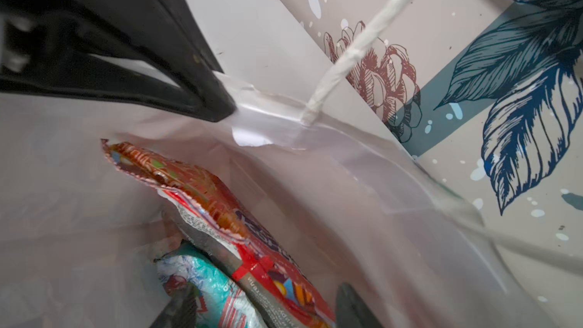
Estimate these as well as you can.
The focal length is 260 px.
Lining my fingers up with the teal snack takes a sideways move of 3 cm to the left.
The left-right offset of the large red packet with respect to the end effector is 3 cm to the left.
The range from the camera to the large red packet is 14 cm.
